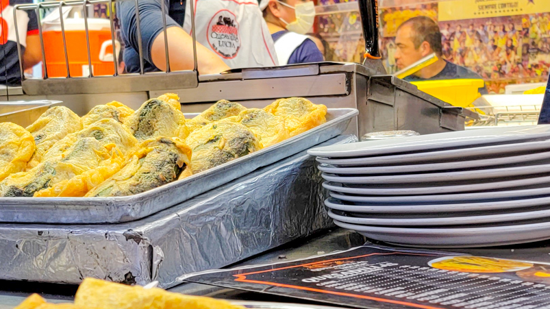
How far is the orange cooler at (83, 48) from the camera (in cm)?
423.4
